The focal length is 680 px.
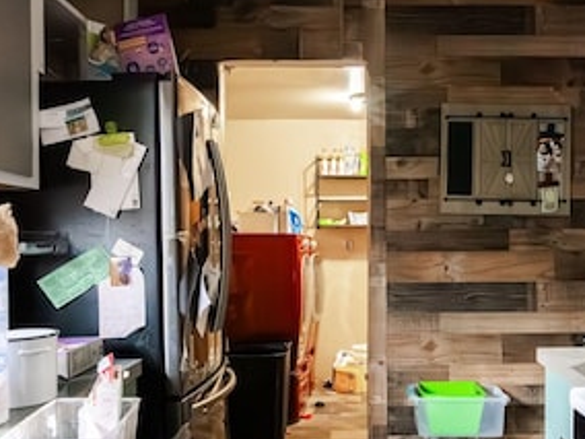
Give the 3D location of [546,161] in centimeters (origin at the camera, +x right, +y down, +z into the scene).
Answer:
(115, -26, 299)

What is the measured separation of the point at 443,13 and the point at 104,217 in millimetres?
1807

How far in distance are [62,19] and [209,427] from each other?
1556 millimetres

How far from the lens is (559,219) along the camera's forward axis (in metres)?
3.01

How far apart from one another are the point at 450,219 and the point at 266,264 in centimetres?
162

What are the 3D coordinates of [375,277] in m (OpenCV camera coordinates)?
(0.39, 0.27, 3.07)

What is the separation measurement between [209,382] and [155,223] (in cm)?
65

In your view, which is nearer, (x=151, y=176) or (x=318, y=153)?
(x=151, y=176)

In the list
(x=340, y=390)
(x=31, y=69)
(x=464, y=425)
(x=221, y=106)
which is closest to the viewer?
(x=31, y=69)

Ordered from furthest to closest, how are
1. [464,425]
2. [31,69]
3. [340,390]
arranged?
[340,390]
[464,425]
[31,69]

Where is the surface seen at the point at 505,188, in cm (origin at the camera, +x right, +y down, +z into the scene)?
(97, -14, 300)

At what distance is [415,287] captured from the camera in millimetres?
3057

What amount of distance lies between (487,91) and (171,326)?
179 cm

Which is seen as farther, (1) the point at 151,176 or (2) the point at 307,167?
(2) the point at 307,167

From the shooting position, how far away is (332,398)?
207 inches

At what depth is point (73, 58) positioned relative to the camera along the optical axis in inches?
113

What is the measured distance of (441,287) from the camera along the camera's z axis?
305 centimetres

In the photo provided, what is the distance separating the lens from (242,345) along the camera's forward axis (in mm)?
4163

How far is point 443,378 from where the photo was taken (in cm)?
303

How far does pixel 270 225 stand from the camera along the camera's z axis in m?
5.14

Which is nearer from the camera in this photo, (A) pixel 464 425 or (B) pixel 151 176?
(B) pixel 151 176

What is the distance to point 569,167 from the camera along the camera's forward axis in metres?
3.00

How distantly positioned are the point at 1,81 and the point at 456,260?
197 cm
